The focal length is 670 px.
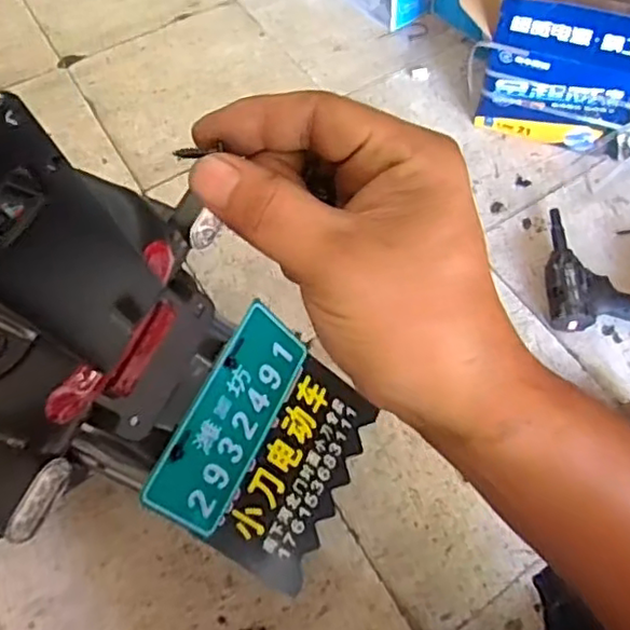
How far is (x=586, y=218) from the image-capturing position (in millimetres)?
1110

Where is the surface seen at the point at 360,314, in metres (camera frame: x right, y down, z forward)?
(0.015, -0.002, 0.215)

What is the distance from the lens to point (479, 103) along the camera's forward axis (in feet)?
3.888

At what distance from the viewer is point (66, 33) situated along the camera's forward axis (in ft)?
4.682

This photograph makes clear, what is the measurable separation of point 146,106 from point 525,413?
3.990 feet

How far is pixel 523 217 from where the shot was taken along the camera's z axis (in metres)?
1.123

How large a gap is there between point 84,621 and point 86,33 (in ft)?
3.736

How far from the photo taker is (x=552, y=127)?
1150mm

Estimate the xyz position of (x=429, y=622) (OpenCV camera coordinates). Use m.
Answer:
(0.137, 0.348, 0.874)

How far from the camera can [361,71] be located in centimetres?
133.9

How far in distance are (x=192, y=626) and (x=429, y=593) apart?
28.2 cm

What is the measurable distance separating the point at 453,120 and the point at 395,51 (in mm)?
234

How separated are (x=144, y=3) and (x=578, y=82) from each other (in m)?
0.995

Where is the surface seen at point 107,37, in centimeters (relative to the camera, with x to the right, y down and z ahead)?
(-46.0, -61.9, 141.4)

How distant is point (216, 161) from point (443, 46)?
1.253m

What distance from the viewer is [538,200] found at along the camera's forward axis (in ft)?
3.725

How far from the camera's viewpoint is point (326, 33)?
1.375 meters

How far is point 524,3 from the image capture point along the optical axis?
964mm
